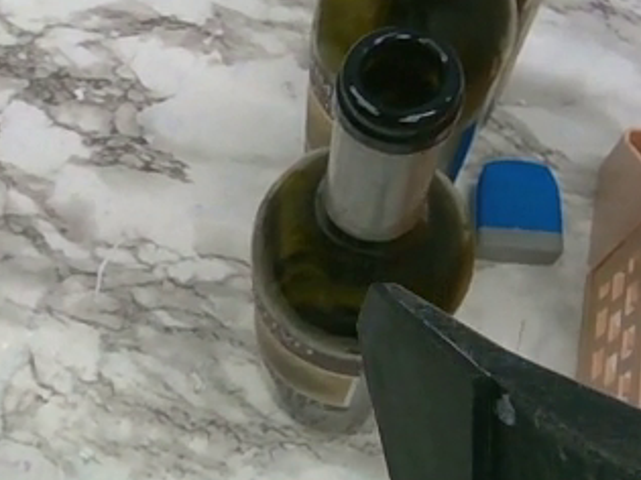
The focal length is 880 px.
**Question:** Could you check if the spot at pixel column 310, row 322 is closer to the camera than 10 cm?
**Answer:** No

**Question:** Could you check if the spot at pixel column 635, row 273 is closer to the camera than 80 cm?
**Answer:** Yes

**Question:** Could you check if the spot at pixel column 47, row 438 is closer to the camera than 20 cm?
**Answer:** No

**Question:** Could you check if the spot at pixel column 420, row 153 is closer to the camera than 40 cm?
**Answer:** Yes

